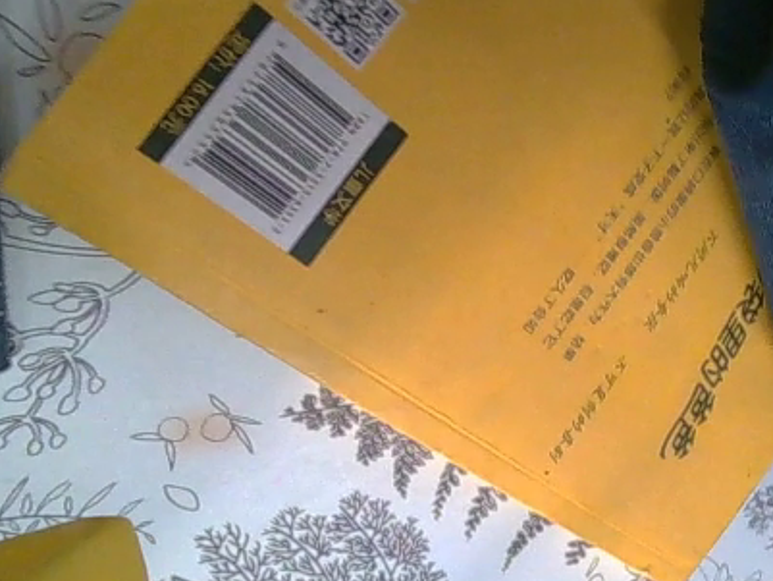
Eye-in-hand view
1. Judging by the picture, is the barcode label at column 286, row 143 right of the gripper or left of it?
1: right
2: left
2: left
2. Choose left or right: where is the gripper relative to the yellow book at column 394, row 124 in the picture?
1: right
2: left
1: right
